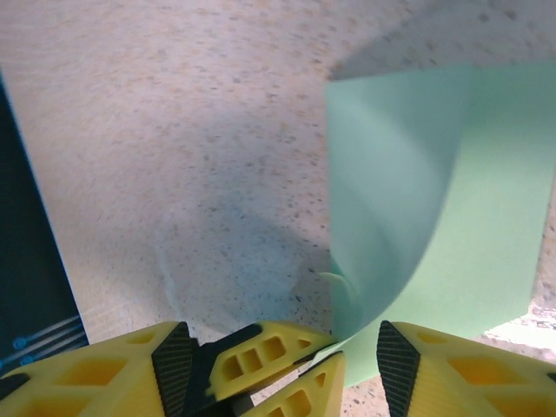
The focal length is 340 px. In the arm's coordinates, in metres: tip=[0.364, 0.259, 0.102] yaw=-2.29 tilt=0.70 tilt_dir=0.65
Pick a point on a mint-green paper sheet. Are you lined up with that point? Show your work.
Mint-green paper sheet: pixel (443, 154)
Going straight down, the gripper lands at: (404, 238)
Error right in the picture ≈ 0.012 m
Error up in the picture ≈ 0.040 m
Picture right, in the arm's axes = (cos(yaw), sin(yaw)) = (cos(-2.29), sin(-2.29)) = (-0.659, -0.752)
Picture up, in the arm's axes = (-sin(yaw), cos(yaw)) = (0.752, -0.659)
Move = error right · picture right + error up · picture up = 0.012 · (-0.659, -0.752) + 0.040 · (0.752, -0.659) = (0.022, -0.035) m
Goal = tip + move = (0.364, 0.259) + (0.022, -0.035) = (0.386, 0.224) m
Distance to move = √(0.022² + (-0.035)²) = 0.041 m
Lined up (within 0.02 m)? 0.041 ≥ 0.02, so no
